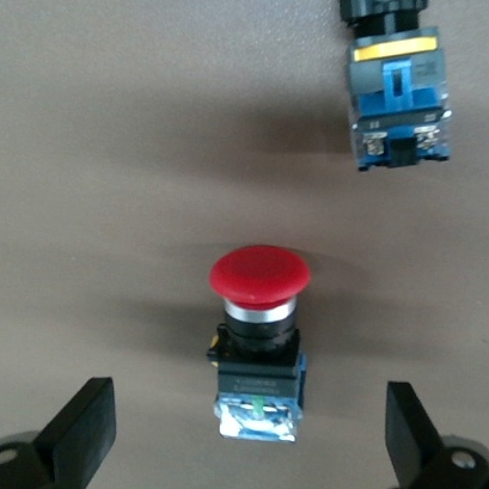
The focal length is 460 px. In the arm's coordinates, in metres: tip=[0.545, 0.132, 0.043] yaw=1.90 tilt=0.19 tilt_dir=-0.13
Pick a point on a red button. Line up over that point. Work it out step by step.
Red button: at (257, 342)
Where the gripper would land: (261, 363)
Error right in the picture ≈ -0.001 m
Error up in the picture ≈ 0.010 m
Picture right, in the arm's axes = (cos(yaw), sin(yaw)) = (cos(1.90), sin(1.90)) = (-0.323, 0.946)
Picture up, in the arm's axes = (-sin(yaw), cos(yaw)) = (-0.946, -0.323)
Move = error right × picture right + error up × picture up = -0.001 × (-0.323, 0.946) + 0.010 × (-0.946, -0.323) = (-0.009, -0.004) m
New position = tip + move = (0.545, 0.132) + (-0.009, -0.004) = (0.536, 0.128) m
Distance to move = √((-0.009)² + (-0.004)²) = 0.010 m
Lined up before the move (within 0.02 m)? 0.010 < 0.02, so yes
